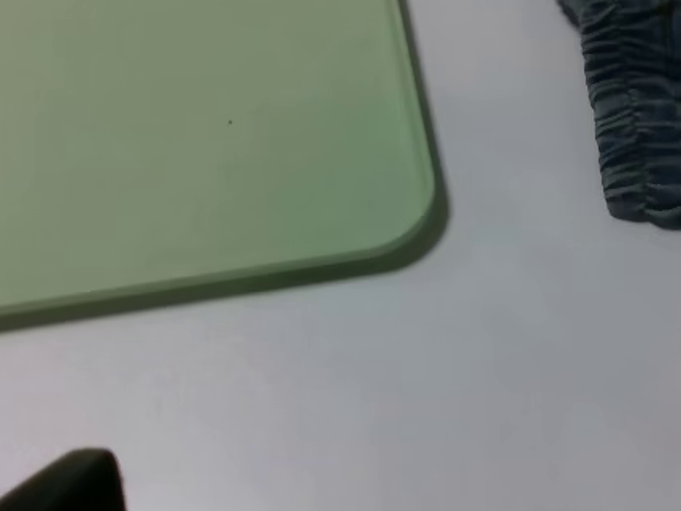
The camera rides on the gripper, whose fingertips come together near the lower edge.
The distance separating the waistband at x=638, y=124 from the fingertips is 28 cm.
